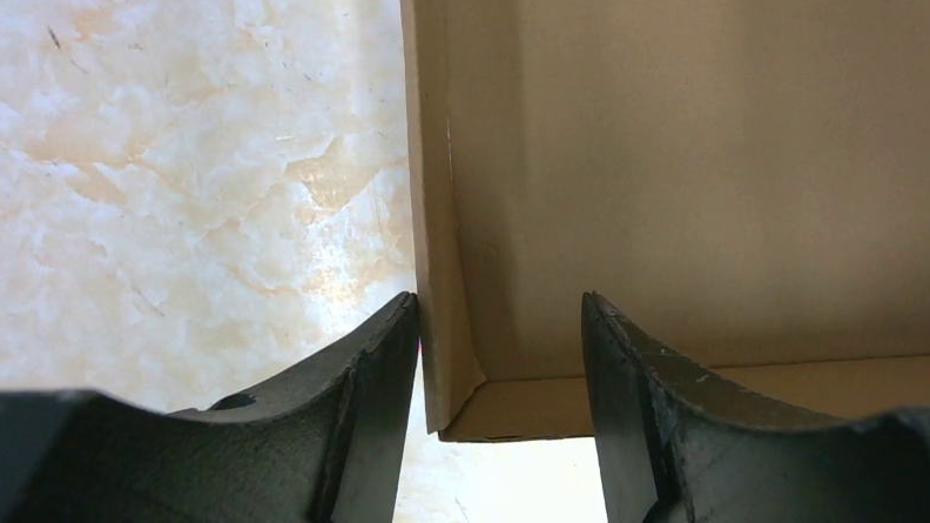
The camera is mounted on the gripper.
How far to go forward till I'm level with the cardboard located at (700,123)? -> Approximately 8.9 centimetres.
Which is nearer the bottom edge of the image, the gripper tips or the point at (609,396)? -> The point at (609,396).
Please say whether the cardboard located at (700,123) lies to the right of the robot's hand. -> yep
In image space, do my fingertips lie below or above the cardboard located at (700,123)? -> Below.
